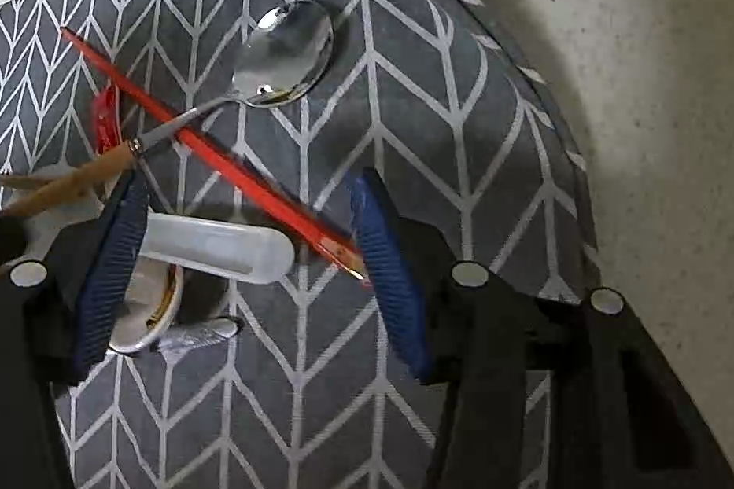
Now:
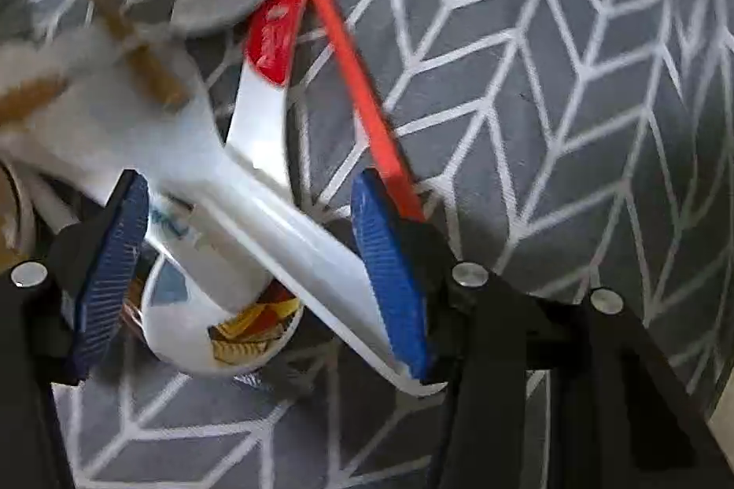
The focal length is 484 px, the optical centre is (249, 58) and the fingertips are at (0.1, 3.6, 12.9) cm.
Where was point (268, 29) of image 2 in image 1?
[102, 127]
